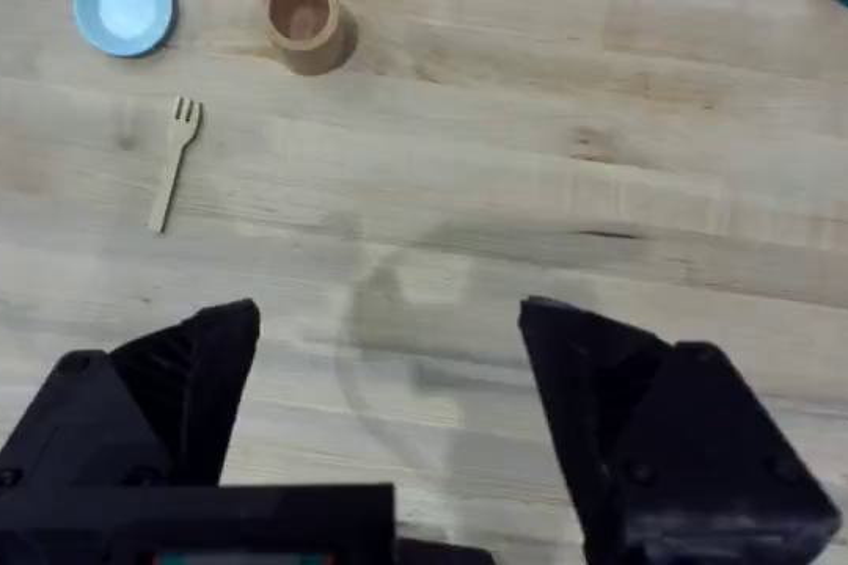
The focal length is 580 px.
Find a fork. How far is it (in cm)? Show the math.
Pixel: (184, 124)
Edge pixels: (161, 231), (190, 99)
Span in pixels = √((190 - 161)² + (231 - 99)²) = 135 px
True span ≈ 11.2 cm
Depth = focal length × true span / span in pixels = 580 × 11.2 / 135 = 48.1 cm
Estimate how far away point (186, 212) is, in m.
0.48
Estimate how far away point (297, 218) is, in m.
0.48
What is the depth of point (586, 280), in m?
0.48
